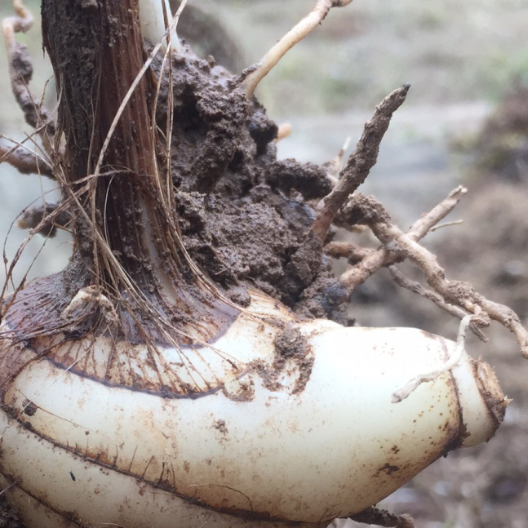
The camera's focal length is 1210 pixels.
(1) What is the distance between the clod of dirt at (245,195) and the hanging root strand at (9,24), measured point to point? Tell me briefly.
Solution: Straight line: 2.4 inches.
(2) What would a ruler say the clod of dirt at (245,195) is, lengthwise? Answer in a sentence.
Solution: It's 2.0 inches long.
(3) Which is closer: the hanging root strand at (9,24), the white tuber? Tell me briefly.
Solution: Going with the white tuber.
